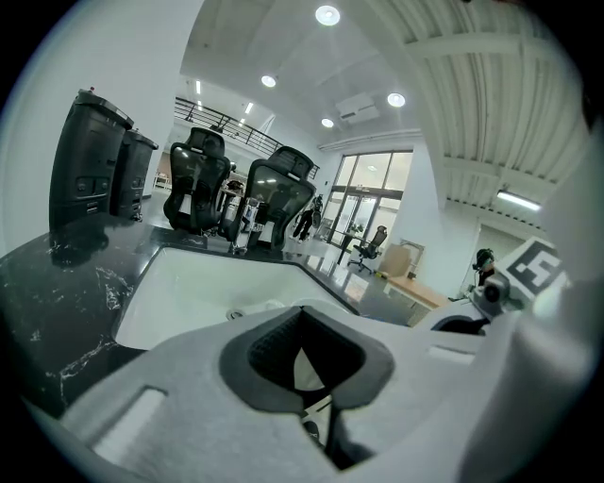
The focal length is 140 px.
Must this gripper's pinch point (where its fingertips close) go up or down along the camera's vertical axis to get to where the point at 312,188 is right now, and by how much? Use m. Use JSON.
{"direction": "up", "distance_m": 0.433}

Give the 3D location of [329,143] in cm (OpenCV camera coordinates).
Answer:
(125.5, -428.0, 559.1)

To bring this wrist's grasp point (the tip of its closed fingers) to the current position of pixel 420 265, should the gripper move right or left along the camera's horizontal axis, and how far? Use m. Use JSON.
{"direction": "right", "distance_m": 3.154}

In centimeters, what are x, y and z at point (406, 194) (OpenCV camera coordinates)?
(313.9, -134.6, 361.0)

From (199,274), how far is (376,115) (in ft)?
20.805

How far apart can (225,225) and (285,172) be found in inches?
25.10

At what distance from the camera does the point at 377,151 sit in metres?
4.783

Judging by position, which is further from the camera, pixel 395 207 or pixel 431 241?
pixel 395 207

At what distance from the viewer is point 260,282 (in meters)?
0.434

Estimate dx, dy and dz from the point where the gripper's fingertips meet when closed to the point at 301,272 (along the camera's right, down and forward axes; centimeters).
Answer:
(-0.9, 6.5, 39.4)

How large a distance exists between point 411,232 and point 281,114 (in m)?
6.518

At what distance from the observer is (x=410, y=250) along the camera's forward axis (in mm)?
3316

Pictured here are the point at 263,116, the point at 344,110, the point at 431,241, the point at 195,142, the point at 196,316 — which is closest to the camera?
the point at 196,316

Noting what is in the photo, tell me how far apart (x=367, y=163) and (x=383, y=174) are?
3.193 ft

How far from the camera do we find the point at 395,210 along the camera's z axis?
4172 mm

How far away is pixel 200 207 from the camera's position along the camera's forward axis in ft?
3.314

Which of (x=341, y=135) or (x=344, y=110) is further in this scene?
(x=341, y=135)

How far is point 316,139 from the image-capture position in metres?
5.914

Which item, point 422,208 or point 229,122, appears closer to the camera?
point 422,208

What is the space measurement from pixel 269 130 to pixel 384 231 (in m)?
5.707

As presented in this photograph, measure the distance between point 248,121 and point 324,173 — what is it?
4.023 meters

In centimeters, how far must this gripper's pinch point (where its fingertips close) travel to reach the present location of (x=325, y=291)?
33.1

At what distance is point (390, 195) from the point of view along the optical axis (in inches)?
170.56

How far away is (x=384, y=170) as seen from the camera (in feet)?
14.986

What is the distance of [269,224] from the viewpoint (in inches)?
39.73

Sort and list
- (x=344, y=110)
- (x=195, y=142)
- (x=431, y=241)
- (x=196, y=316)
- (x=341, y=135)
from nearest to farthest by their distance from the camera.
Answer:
(x=196, y=316), (x=195, y=142), (x=431, y=241), (x=344, y=110), (x=341, y=135)

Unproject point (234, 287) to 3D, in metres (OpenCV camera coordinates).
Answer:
(-0.200, 0.143, 0.390)
